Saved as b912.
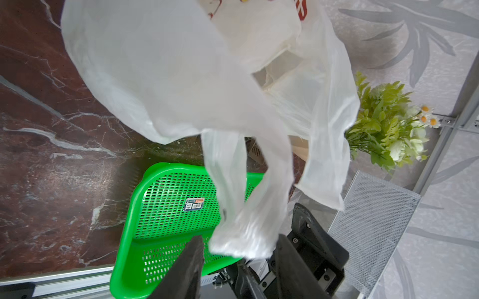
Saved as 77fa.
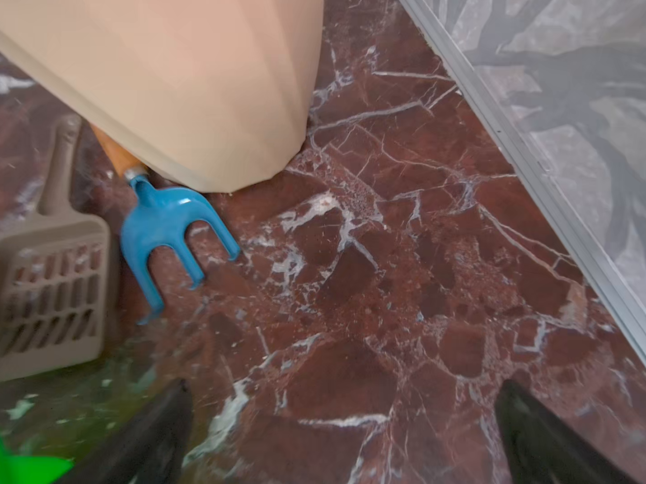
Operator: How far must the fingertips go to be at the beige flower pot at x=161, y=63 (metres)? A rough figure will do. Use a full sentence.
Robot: The distance separating the beige flower pot at x=161, y=63 from the fingertips is 0.14 m.
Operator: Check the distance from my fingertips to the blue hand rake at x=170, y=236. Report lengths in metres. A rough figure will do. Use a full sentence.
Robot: Distance from the claw tips to the blue hand rake at x=170, y=236 is estimated at 0.20 m.
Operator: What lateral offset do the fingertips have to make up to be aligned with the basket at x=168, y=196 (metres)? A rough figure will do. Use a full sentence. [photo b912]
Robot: Relative to the jaws, the side-to-side position of the basket at x=168, y=196 is 0.16 m left.
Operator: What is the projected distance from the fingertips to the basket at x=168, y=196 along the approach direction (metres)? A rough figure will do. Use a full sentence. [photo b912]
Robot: Along the gripper's pointing direction, the basket at x=168, y=196 lies ahead of the fingertips by 0.24 m.
